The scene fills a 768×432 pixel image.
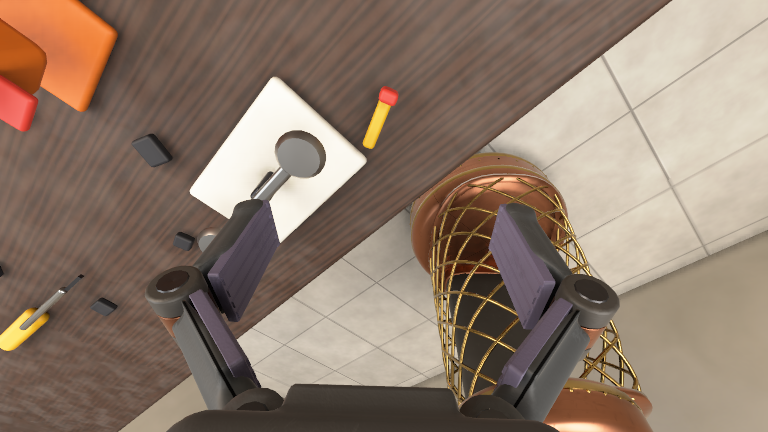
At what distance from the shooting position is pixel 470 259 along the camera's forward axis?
114.1 centimetres

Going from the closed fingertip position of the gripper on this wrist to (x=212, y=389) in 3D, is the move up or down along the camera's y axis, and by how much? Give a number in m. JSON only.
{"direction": "down", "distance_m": 0.038}

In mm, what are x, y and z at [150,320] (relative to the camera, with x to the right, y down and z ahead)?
(-393, 176, 517)

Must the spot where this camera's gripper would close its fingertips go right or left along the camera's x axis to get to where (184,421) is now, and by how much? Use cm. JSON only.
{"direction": "left", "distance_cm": 3.3}

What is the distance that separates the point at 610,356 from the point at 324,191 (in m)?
1.650

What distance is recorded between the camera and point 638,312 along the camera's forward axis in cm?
141.3

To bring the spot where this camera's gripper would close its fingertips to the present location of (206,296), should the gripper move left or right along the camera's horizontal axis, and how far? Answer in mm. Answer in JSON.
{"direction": "left", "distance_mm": 51}

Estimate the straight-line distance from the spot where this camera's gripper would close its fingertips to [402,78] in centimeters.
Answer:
20.0

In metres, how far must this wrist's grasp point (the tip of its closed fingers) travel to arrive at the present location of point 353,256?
1.307

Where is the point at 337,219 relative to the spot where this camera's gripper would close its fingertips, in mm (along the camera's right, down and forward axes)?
(-58, 1, 246)

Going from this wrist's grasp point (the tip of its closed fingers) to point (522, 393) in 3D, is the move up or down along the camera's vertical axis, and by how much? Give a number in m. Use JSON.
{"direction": "down", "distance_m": 0.038}

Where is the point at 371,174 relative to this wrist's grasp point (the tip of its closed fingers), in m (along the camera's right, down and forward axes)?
(-0.014, -0.050, 0.209)

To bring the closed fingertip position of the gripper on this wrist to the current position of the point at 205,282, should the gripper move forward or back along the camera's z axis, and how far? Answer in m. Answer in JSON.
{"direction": "back", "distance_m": 0.040}

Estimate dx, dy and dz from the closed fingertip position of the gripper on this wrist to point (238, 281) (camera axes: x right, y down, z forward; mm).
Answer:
(-50, 19, -31)

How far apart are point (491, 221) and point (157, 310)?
1.043 meters

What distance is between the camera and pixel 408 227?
4.314ft

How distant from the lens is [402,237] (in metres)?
1.348

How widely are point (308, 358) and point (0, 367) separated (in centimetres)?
147.2

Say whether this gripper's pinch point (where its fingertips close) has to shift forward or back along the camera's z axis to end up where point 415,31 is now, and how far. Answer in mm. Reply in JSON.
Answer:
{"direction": "forward", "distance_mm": 128}

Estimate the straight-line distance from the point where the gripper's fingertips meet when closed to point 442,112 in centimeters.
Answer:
20.5
